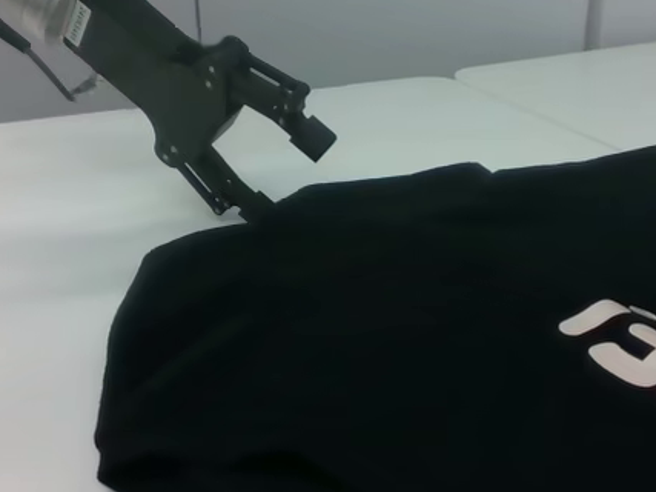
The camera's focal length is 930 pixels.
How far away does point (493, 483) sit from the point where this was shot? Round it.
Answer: About 32 cm.
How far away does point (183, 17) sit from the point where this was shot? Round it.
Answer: About 91 cm.
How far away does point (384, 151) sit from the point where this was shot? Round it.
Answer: About 67 cm.
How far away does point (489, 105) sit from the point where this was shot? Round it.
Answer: About 78 cm.
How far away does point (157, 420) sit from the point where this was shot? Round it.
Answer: About 36 cm.
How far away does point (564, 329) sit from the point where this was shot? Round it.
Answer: About 42 cm.
